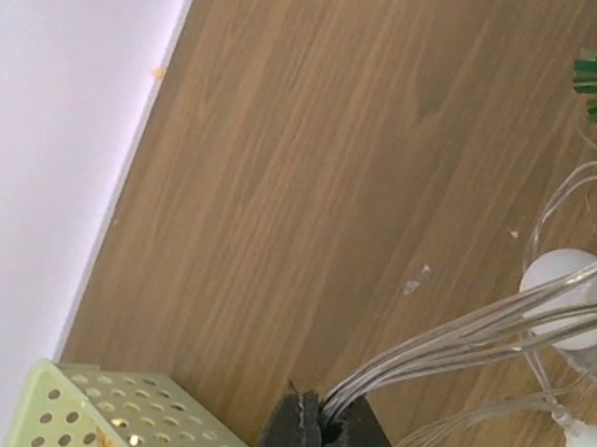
Input: Which of these two is further from the camera: pixel (476, 265), pixel (136, 288)?
Output: Between pixel (476, 265) and pixel (136, 288), the one lying at greater depth is pixel (136, 288).
Input: farther from camera: pixel (242, 417) than pixel (150, 302)? Answer yes or no.
Output: No
Input: Depth check: which is nearer the camera, pixel (133, 81) or pixel (367, 304)?
Output: Comparing pixel (133, 81) with pixel (367, 304), the nearer to the camera is pixel (367, 304).
